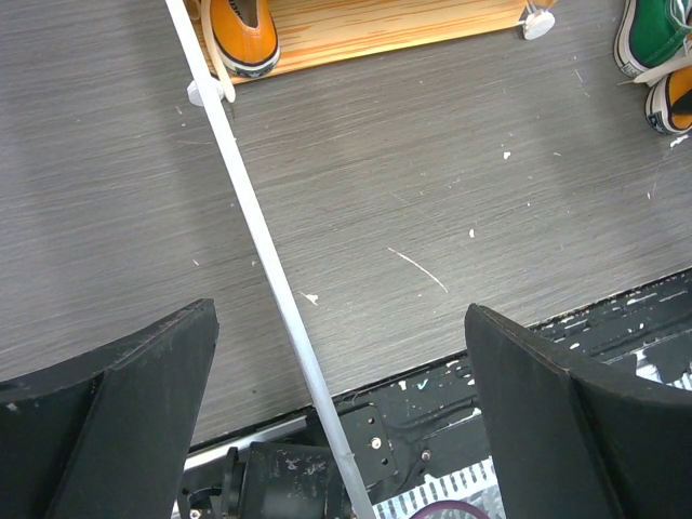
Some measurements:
1. If the orange shoe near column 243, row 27 moves right, does it get farther from the gripper?
Options: Yes | No
No
2. If I jog the gripper right, will it be heading away from the shelf board near column 320, row 31?
Options: No | Yes
Yes
3. Is the gripper's fingertip position past the shelf board near column 320, row 31 after moving 28 centimeters forward?
Options: No | Yes
No
